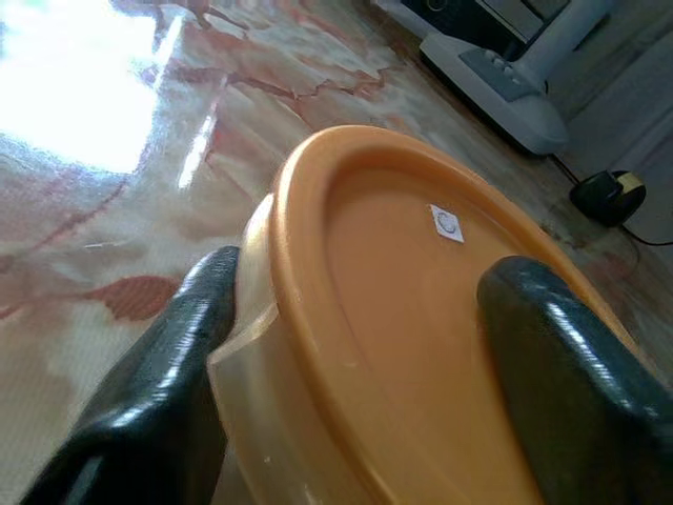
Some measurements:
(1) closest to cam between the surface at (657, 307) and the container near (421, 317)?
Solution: container near (421, 317)
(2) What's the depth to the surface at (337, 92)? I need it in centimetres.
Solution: 30.2
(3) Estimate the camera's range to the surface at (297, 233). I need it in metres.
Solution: 0.069
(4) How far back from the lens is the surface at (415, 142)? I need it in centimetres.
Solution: 14.0
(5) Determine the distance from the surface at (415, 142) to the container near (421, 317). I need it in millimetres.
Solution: 66
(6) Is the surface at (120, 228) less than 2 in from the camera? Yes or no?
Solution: no
